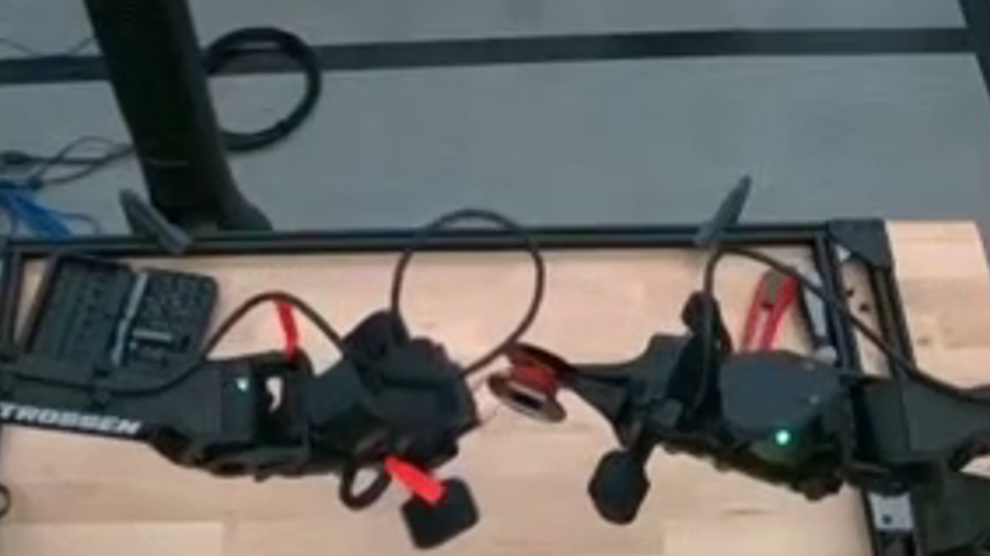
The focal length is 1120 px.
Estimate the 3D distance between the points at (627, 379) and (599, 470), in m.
0.088
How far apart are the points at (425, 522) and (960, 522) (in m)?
0.432
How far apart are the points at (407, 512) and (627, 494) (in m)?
0.173
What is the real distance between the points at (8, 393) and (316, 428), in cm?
20.0
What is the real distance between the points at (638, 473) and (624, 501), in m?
0.023
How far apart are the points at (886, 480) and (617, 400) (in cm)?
19.6
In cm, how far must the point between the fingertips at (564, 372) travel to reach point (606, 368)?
3.8
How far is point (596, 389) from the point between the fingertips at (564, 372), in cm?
4.0
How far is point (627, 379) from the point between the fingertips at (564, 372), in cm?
5.6
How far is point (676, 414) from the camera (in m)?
0.767
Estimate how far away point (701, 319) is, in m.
0.844
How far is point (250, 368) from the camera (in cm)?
77.2
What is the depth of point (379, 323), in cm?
89.0
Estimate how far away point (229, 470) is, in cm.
76.8
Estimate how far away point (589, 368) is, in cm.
87.8
